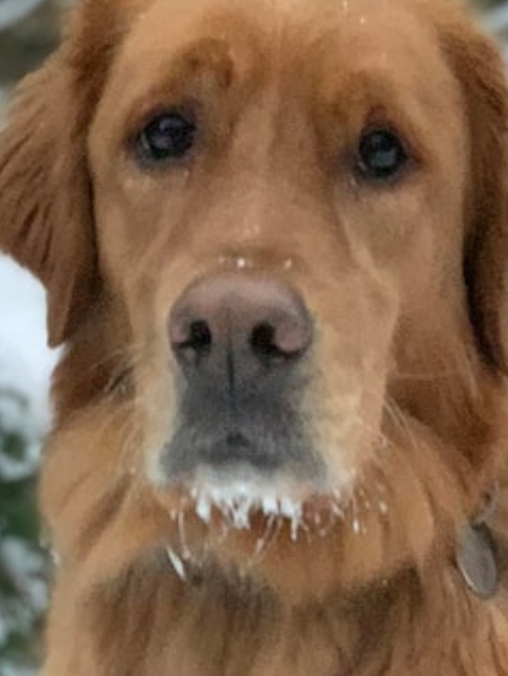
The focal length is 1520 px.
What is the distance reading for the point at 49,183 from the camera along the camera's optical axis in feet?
7.02

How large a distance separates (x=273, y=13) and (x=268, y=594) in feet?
2.50

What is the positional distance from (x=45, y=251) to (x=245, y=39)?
0.44 m

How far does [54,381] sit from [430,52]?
2.31ft

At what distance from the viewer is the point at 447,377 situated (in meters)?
2.01

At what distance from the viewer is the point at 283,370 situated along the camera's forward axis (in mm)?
1722

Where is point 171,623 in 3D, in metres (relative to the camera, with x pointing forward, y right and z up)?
(2.08, -0.11, -0.39)

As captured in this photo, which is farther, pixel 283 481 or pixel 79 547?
pixel 79 547

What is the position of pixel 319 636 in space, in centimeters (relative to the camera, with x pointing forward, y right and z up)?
(199, 9, -39)

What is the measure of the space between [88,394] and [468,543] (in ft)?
1.85

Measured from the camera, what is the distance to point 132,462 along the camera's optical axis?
6.59ft

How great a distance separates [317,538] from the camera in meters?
1.96

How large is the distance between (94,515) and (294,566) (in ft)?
1.04

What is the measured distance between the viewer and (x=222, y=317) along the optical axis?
1661mm

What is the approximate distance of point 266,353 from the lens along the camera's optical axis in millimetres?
1708

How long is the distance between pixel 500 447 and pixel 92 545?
22.9 inches

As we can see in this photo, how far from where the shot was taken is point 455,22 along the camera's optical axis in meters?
2.07

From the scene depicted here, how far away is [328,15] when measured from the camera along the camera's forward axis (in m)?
1.93

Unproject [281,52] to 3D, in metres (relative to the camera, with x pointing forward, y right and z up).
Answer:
(1.92, 0.04, 0.36)
